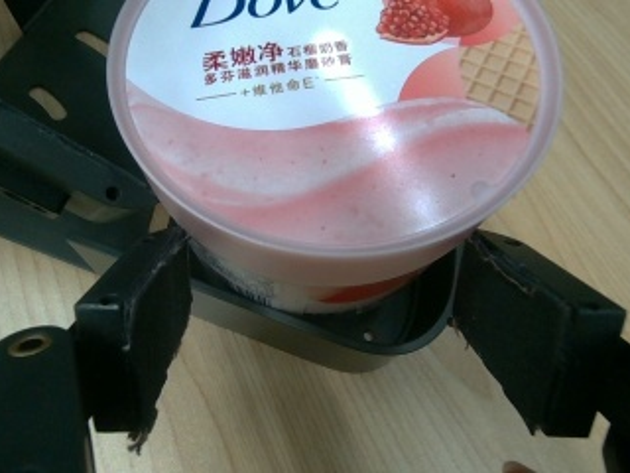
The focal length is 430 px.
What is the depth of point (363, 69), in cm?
9.1
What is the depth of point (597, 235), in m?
0.192
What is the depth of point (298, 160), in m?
0.086
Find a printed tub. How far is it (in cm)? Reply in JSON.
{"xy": [337, 123], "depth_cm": 8.8}
